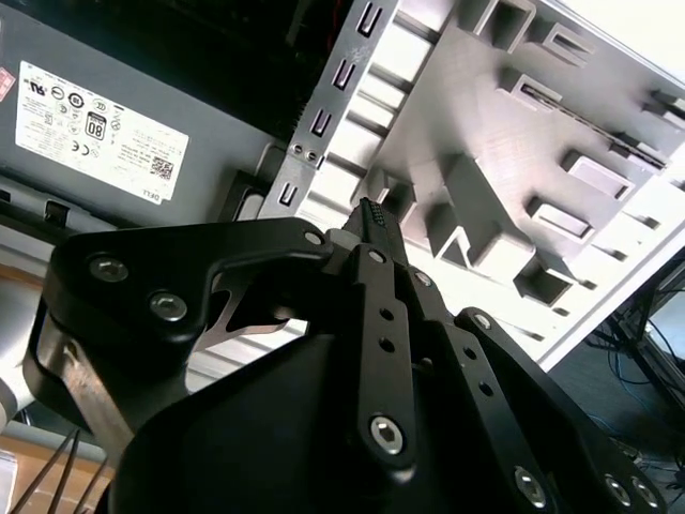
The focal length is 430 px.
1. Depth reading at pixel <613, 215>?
approx. 37.5 centimeters
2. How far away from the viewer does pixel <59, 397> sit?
approx. 8.4 centimeters
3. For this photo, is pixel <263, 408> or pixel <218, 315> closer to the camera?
pixel <263, 408>
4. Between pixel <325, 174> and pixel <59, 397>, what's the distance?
approx. 30.9 centimeters
